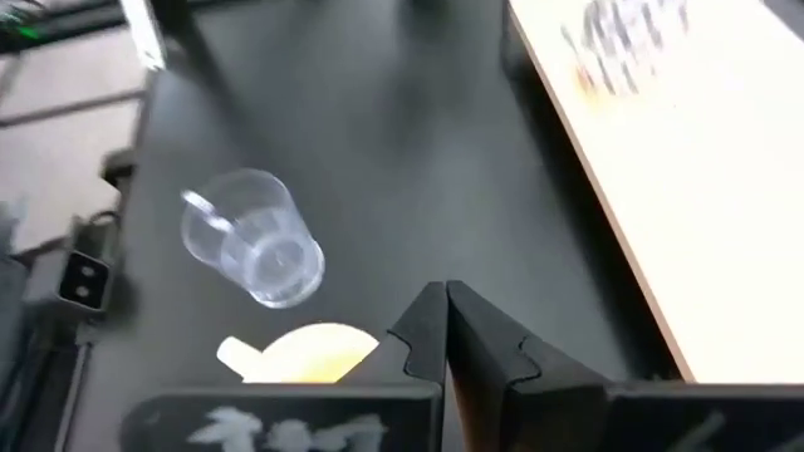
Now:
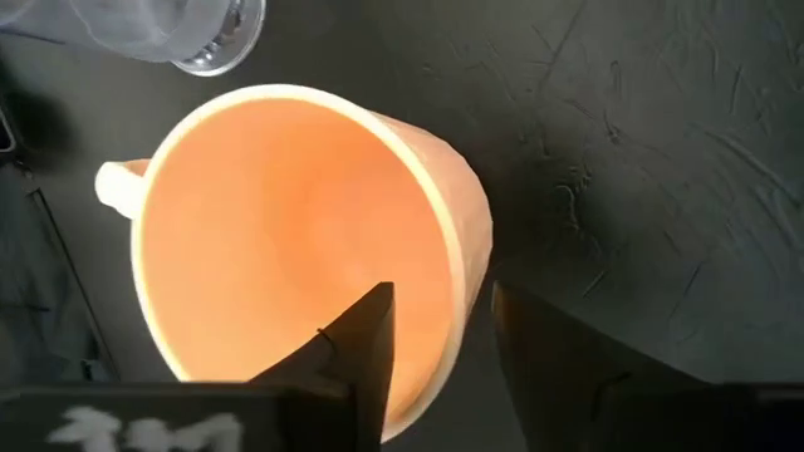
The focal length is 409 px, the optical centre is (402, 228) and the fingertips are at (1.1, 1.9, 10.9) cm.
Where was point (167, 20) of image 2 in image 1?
[261, 274]
